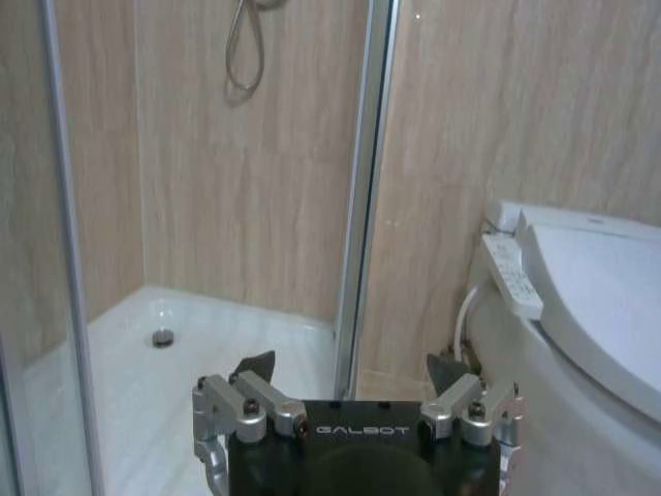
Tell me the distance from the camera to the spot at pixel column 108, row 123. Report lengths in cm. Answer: 109.0 centimetres.
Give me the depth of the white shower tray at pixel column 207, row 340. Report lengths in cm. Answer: 120.1 centimetres.
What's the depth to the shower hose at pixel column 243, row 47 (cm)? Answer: 114.5 centimetres.
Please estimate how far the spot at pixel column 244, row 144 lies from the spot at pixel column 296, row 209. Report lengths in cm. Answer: 25.5 centimetres.
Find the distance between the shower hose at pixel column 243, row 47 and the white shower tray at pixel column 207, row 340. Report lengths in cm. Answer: 77.3 centimetres.
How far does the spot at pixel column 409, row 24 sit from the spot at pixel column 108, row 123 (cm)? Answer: 100.3 centimetres.
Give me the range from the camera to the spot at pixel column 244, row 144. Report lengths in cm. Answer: 121.0 centimetres.
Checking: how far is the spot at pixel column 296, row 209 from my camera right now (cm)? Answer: 124.1 centimetres.
